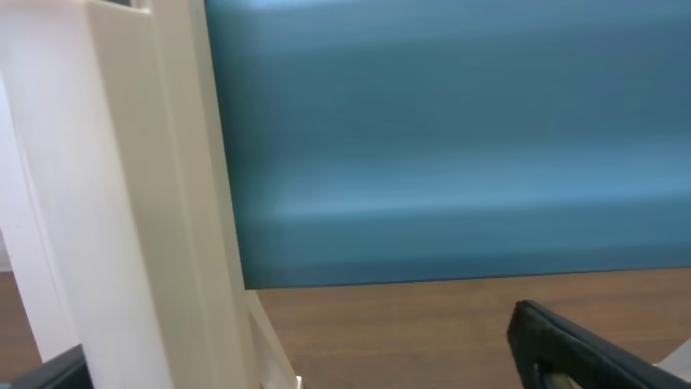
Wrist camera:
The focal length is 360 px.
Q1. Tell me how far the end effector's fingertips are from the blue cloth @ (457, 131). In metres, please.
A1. 0.056m

